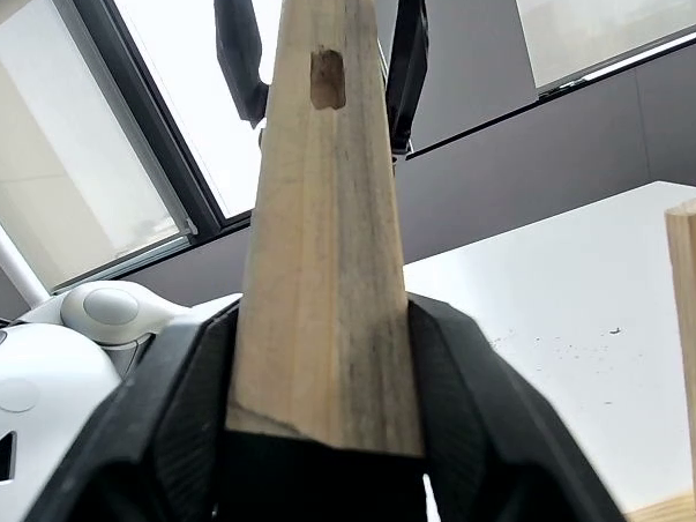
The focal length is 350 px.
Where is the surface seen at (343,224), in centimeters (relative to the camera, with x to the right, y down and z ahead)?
(-0.1, -0.9, 9.2)

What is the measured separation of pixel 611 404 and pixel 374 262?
0.404 m

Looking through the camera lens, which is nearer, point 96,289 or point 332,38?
point 332,38

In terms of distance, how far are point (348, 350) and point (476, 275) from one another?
0.708m

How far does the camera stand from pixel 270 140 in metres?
0.105

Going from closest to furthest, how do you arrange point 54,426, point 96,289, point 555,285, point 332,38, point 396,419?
1. point 396,419
2. point 332,38
3. point 54,426
4. point 96,289
5. point 555,285

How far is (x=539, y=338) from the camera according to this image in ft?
1.613

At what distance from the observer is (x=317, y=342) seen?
77mm

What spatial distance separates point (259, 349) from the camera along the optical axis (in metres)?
0.077

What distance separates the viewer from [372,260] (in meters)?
0.089

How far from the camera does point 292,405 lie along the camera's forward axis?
7.1cm

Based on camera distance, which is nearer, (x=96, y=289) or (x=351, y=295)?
(x=351, y=295)

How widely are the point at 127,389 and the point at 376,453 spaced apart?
0.049 meters

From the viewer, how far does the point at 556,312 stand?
0.529m

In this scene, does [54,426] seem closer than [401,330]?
No

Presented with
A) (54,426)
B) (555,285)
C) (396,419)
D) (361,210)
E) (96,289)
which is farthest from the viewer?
(555,285)

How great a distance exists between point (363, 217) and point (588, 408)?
401 millimetres

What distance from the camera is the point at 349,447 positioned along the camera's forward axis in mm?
69

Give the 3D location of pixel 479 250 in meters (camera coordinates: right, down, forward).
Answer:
(0.310, -0.025, 0.846)

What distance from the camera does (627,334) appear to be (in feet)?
1.446

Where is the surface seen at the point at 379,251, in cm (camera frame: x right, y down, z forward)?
(0.8, -0.2, 9.1)

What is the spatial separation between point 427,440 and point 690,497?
332 mm

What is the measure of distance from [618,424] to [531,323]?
0.657ft
